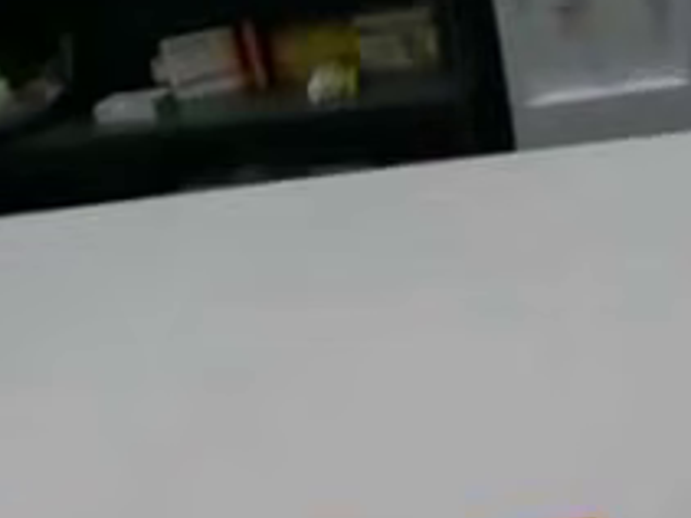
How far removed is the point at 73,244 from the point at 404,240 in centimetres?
24.0

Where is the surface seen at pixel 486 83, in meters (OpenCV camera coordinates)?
(0.238, -0.288, 1.827)

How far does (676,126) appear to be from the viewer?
5.350ft

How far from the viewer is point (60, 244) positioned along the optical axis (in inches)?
29.06

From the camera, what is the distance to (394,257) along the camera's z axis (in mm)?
606

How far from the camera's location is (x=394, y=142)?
2.085 metres

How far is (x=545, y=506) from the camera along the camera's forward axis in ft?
1.318

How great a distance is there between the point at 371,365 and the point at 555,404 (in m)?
0.100

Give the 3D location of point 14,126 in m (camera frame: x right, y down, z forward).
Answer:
(-0.606, -0.239, 2.081)

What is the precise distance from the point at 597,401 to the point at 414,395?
8.4 centimetres

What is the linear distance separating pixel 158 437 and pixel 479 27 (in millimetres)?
1487

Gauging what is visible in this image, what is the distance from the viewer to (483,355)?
500mm

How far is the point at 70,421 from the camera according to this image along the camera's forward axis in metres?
0.538

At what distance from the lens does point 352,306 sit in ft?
1.871

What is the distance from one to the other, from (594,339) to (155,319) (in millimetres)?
250

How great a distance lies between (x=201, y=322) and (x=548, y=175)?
0.225 meters

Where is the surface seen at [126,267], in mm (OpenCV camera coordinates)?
(-134, 6, 683)

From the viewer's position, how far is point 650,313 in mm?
499
